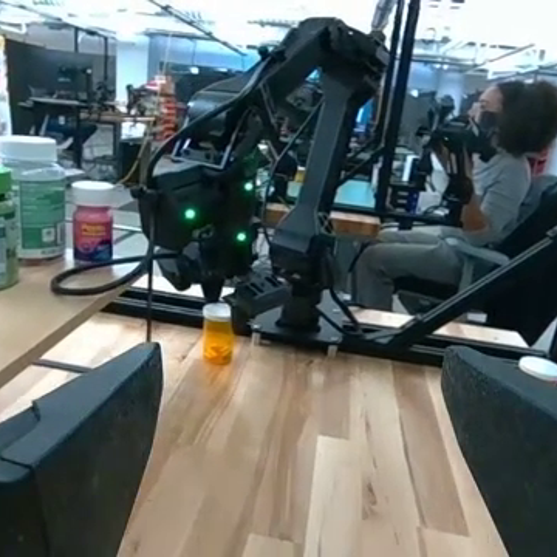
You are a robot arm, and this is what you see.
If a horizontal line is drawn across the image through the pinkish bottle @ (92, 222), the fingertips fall below it.
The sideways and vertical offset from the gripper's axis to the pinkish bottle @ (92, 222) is 18.1 cm to the left and 5.4 cm down.
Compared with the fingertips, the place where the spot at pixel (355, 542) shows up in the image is lower.
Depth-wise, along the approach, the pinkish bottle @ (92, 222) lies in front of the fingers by 37.6 cm.
